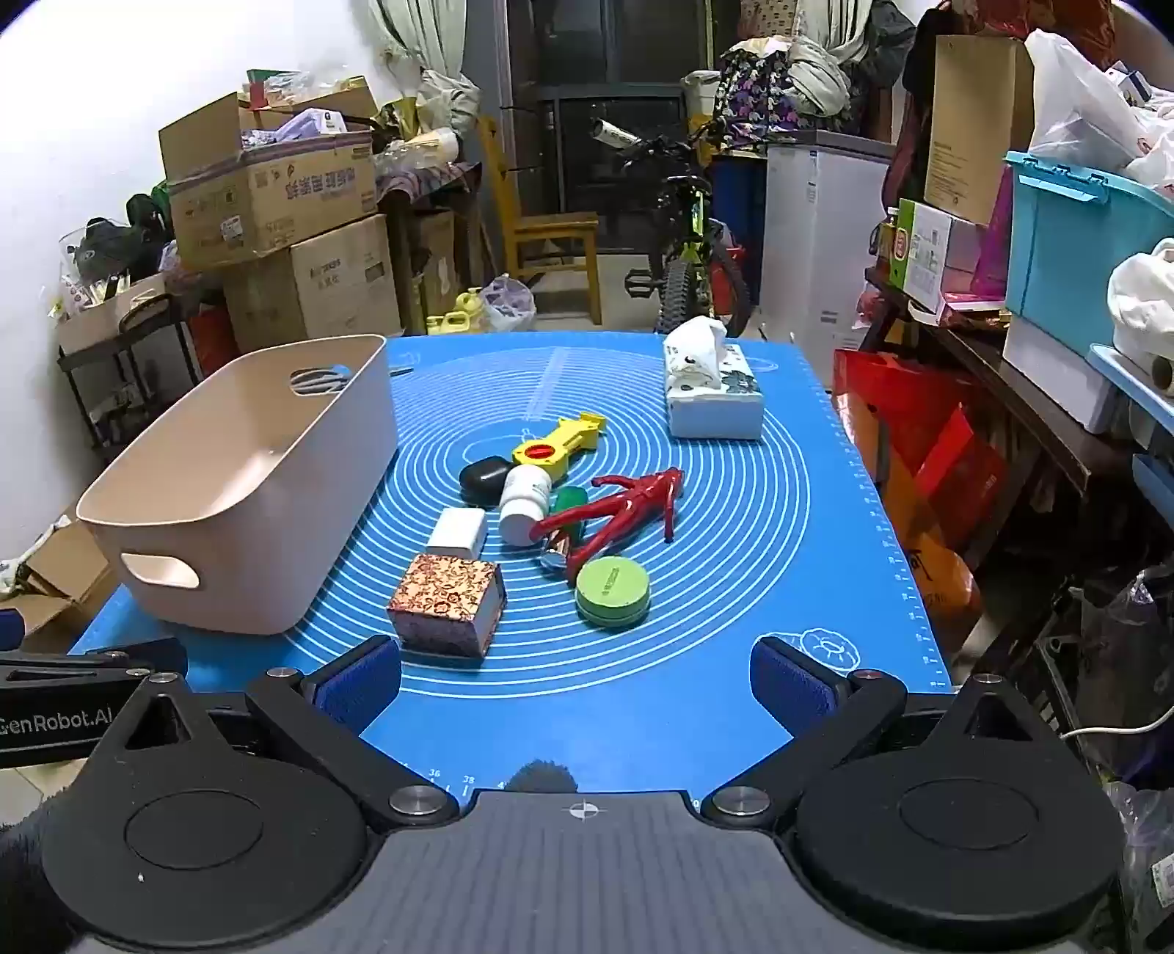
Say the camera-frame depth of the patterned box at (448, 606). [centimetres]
Approx. 31.4 centimetres.

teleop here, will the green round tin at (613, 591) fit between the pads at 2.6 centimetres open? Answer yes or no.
No.

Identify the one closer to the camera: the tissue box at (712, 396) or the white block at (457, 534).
The white block.

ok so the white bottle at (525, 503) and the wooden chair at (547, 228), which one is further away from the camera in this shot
The wooden chair.

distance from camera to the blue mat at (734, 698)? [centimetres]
Approx. 29.9 centimetres.

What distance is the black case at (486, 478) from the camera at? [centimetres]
Approx. 45.0 centimetres.

